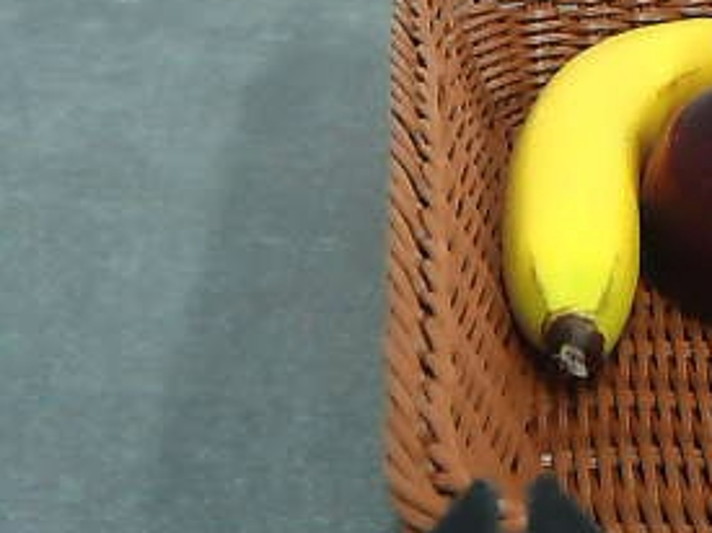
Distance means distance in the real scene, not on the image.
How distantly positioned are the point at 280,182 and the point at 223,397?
0.365 feet

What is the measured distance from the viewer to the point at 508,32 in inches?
16.49

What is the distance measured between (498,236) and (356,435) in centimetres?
6.8

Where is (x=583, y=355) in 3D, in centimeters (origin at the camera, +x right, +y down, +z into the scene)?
(5.3, 2.1, 27.1)

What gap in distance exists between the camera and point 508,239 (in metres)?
0.300

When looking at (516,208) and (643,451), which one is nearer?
(643,451)

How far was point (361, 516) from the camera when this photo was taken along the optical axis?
0.278 meters

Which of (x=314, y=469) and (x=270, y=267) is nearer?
(x=314, y=469)

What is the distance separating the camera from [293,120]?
1.455 feet

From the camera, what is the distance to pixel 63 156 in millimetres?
419

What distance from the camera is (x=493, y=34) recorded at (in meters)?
0.417

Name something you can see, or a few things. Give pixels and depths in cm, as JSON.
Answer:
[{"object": "banana", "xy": [583, 184], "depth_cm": 30.6}]

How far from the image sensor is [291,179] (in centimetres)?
40.7

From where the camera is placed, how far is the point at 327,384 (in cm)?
31.8

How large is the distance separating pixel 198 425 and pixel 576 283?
0.102 metres

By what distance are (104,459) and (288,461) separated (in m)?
0.044

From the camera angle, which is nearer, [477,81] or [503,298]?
[503,298]

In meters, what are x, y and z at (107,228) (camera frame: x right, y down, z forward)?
(-0.077, -0.012, 0.381)
